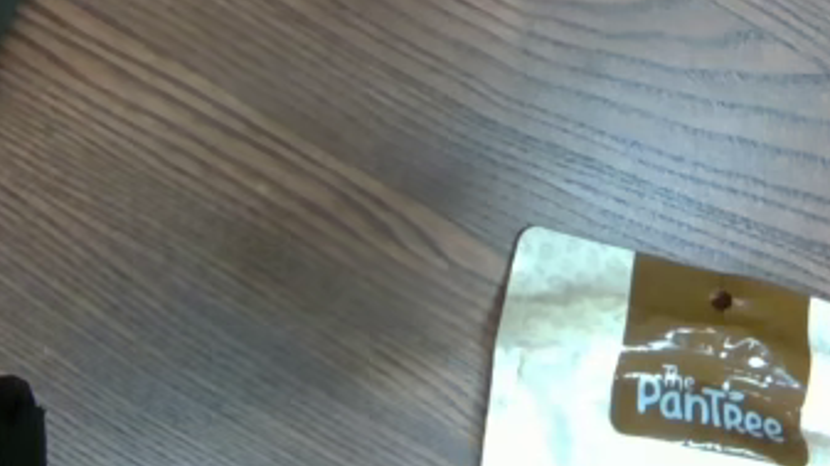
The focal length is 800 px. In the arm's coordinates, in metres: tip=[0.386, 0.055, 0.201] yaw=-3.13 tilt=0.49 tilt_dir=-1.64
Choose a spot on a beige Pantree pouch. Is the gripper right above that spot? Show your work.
Beige Pantree pouch: pixel (698, 388)
Going straight down, the gripper lands at: (423, 247)
Offset right in the image ≈ 0.096 m
Offset up in the image ≈ -0.047 m
Image right, in the arm's axes = (cos(yaw), sin(yaw)) = (cos(-3.13), sin(-3.13)) = (-1.000, -0.012)
Image up, in the arm's axes = (-sin(yaw), cos(yaw)) = (0.012, -1.000)
Move = offset right × image right + offset up × image up = 0.096 × (-1.000, -0.012) + (-0.047) × (0.012, -1.000) = (-0.097, 0.046) m
Goal = tip + move = (0.386, 0.055) + (-0.097, 0.046) = (0.289, 0.101) m
Length of the move = √((-0.097)² + 0.046²) = 0.107 m
Lined up (within 0.02 m)? 0.107 ≥ 0.02, so no
